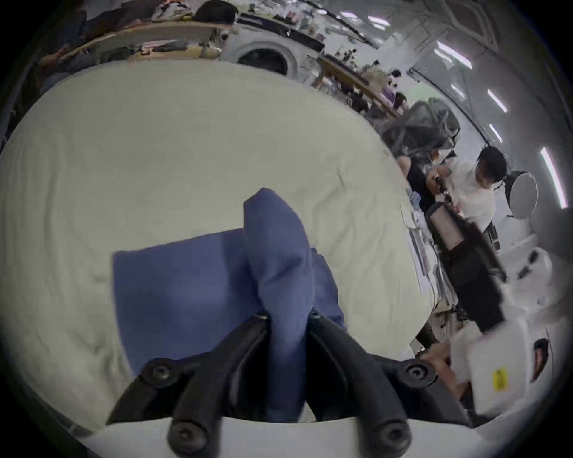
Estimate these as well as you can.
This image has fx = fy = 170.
**I'd like the distance from the camera to the point at 273,184.**
27.2 centimetres

**What's the camera's distance to the point at 378,284?**
29.7 centimetres

**How do the point at 157,183 and the point at 339,91 compare, which is closer to the camera?**
the point at 157,183

**Find the distance between the point at 384,332 and the camera.**
25.9 centimetres

**Could you estimate how far the point at 243,149 is from the camera?**
27.4 centimetres

**What's the distance from my viewpoint to the point at 318,235?**
27.3 centimetres

**I'd like to know the distance between the point at 243,149 and the point at 378,284.**
36.2 centimetres

**How much is the distance from the point at 157,183 to the point at 318,235?**
25.4 centimetres

